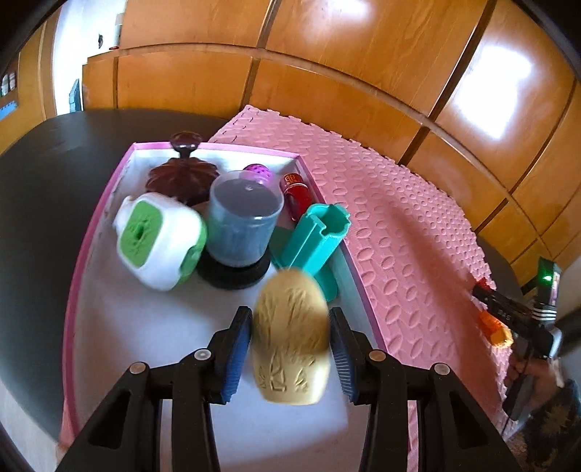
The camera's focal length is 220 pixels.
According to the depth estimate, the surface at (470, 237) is 38.3 centimeters from the camera.
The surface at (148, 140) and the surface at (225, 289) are 31.4 centimeters apart.
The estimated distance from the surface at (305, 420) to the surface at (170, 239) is 13.5 centimeters.
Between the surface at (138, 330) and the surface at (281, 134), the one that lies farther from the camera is the surface at (281, 134).
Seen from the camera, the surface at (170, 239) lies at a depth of 10.4 centimeters.
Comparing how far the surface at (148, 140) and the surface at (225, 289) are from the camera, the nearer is the surface at (225, 289).
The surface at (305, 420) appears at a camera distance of 11.3 centimeters.
